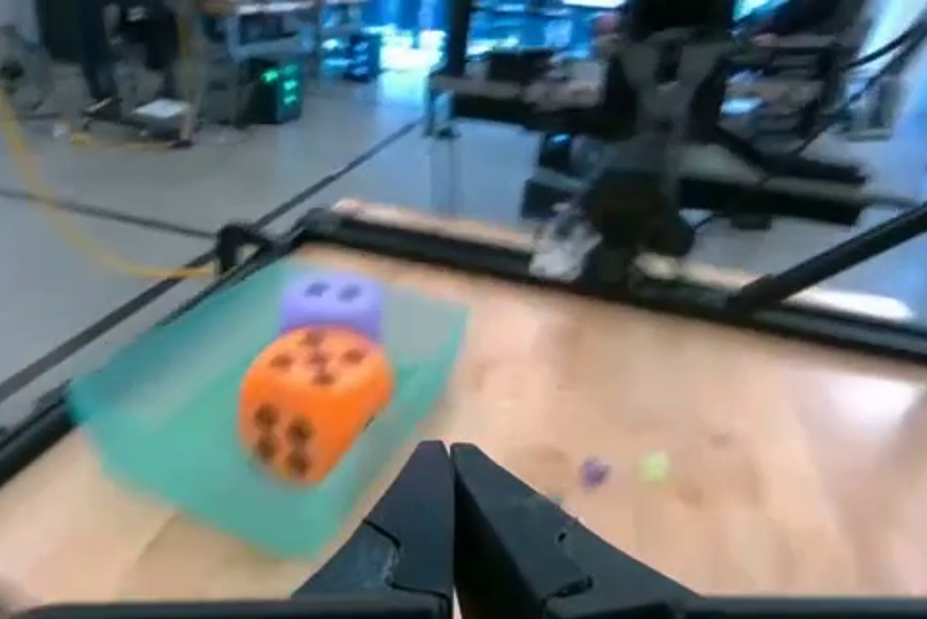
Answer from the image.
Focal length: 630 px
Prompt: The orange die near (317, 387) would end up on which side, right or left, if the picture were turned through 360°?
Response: left

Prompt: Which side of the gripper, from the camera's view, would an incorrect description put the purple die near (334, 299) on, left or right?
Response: right

